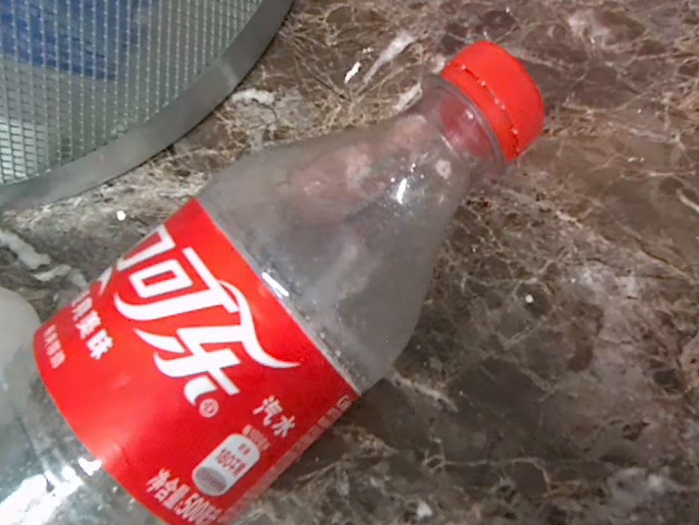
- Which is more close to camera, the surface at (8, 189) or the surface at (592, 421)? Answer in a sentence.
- Between the surface at (8, 189) and the surface at (592, 421), the lens is nearest to the surface at (592, 421).
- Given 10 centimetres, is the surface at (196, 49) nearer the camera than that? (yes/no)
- No
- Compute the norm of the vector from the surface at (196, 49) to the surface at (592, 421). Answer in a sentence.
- The real-world distance between the surface at (196, 49) and the surface at (592, 421) is approximately 15.8 centimetres.
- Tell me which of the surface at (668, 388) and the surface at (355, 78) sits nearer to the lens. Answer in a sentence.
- The surface at (668, 388) and the surface at (355, 78) differ in depth, and the closer of them is the surface at (668, 388).
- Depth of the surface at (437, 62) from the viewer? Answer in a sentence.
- The camera sees the surface at (437, 62) at a depth of 22.7 centimetres.
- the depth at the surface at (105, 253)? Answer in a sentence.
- In this image, the depth of the surface at (105, 253) is roughly 22.9 centimetres.
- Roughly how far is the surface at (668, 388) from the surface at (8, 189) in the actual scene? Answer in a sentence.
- Measured in 3D, the distance from the surface at (668, 388) to the surface at (8, 189) is 21.0 centimetres.
